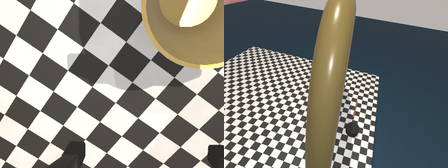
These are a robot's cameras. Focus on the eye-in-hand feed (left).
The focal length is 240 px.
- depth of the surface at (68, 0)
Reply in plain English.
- About 218 mm.
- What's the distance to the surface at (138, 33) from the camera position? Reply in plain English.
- Estimated at 222 mm.
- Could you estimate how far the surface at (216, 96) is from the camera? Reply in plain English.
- It's roughly 237 mm from the lens.
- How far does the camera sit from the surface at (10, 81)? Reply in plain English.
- The depth is 259 mm.
